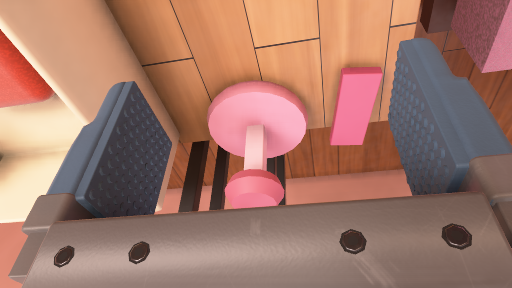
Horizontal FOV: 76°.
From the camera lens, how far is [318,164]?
1778mm

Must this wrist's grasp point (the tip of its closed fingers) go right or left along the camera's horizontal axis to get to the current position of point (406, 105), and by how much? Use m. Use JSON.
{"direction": "right", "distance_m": 0.044}

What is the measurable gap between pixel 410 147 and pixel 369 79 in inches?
13.12

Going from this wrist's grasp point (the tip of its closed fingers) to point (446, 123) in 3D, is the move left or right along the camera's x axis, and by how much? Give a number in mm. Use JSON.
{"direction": "right", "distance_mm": 44}

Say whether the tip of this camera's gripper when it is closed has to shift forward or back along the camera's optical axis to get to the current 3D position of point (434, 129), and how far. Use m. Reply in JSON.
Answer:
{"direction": "back", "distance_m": 0.045}

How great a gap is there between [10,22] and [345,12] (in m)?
0.31

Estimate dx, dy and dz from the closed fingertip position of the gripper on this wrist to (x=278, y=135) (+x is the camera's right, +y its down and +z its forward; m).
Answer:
(0.029, 0.005, 0.358)

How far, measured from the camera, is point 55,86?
28.0 cm

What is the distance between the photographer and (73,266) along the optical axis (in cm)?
6.9

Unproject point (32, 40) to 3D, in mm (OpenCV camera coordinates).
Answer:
(-177, -82, 258)

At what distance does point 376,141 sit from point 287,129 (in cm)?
126.6

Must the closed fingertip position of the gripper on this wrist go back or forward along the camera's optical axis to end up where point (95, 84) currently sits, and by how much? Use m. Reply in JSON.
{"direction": "forward", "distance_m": 0.200}

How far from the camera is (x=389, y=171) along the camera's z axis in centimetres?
179.3

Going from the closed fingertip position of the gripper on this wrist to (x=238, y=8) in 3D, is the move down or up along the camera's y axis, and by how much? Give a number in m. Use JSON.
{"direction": "up", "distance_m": 0.135}

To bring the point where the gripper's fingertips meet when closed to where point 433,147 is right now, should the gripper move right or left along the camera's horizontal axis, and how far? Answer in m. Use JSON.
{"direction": "right", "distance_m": 0.042}

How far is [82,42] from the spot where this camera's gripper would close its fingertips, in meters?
0.27

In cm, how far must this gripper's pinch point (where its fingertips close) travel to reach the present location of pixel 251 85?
30.9

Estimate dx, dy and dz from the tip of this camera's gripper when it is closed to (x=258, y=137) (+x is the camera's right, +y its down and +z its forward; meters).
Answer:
(-0.001, 0.008, 0.324)

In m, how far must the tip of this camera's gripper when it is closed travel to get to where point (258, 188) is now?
0.26

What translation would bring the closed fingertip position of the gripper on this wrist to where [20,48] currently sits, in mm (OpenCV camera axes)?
(-185, -56, 121)
